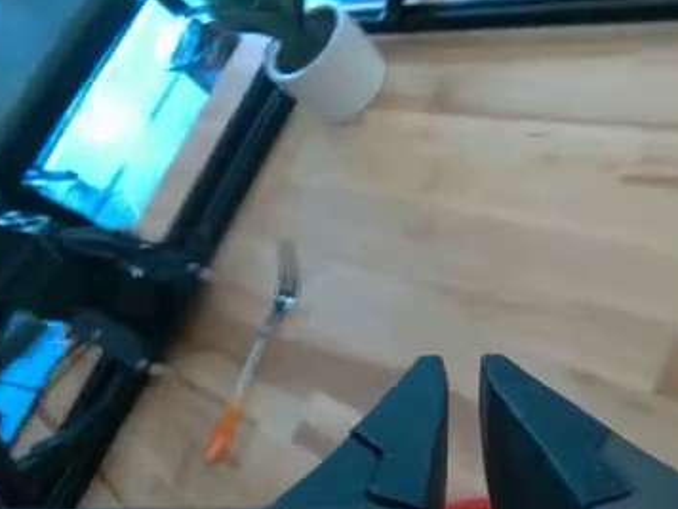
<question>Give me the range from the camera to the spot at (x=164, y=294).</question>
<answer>657mm</answer>
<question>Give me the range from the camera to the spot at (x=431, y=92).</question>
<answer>585mm</answer>
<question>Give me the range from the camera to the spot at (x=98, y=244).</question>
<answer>623mm</answer>
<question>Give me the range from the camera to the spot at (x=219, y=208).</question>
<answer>695mm</answer>
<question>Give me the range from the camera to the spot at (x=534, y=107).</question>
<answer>497mm</answer>
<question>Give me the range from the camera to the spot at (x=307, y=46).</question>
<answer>617mm</answer>
